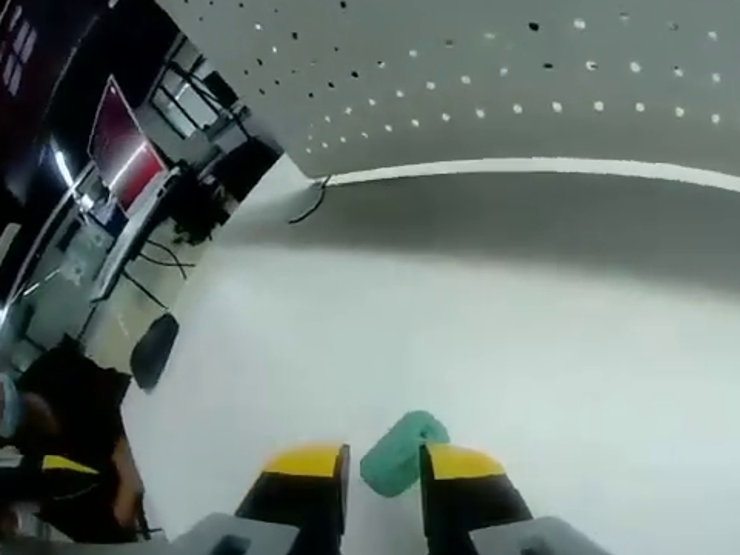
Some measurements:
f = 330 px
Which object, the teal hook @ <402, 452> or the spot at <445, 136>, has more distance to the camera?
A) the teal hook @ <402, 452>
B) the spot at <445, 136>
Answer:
B
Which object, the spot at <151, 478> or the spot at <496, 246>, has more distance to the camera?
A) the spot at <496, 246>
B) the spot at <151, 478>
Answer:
B
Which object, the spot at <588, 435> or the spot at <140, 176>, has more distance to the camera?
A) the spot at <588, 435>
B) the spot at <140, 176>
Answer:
B
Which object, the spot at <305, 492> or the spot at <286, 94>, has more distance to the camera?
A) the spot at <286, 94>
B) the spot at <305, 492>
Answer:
A
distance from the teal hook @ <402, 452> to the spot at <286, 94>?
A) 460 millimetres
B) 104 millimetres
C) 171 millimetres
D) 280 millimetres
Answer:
D
